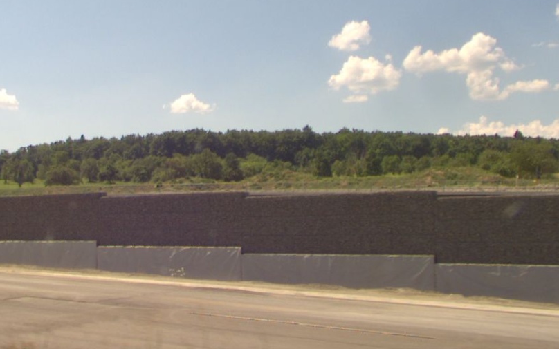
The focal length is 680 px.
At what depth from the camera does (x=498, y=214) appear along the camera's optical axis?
33.5 m

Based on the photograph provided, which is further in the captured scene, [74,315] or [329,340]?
[74,315]

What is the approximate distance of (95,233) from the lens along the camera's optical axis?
4190cm

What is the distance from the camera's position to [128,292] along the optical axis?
1138 inches

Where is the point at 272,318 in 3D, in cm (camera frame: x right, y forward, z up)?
(-28, 2295, -465)

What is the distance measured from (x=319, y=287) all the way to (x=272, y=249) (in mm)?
5318

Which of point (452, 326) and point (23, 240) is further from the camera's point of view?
point (23, 240)

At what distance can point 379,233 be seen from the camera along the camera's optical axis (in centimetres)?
3542

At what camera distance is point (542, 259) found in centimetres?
3281

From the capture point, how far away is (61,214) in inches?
1692

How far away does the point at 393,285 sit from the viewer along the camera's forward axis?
34.7 meters

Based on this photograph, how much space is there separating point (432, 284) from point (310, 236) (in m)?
6.38

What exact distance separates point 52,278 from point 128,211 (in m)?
7.92

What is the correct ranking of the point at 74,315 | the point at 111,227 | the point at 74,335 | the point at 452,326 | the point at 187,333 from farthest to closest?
the point at 111,227
the point at 452,326
the point at 74,315
the point at 187,333
the point at 74,335

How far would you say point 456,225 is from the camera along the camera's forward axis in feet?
112

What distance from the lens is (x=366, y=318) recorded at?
79.4 feet

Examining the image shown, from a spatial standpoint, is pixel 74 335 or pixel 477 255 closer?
pixel 74 335

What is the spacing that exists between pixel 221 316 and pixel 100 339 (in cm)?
629

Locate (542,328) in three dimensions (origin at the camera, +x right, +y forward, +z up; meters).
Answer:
(8.35, 24.07, -4.85)

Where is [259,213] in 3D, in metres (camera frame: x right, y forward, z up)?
(-1.20, 37.77, -2.08)

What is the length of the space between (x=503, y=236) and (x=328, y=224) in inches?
316

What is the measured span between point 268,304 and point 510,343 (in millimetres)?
9422

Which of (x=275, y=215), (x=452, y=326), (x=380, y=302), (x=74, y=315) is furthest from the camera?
(x=275, y=215)
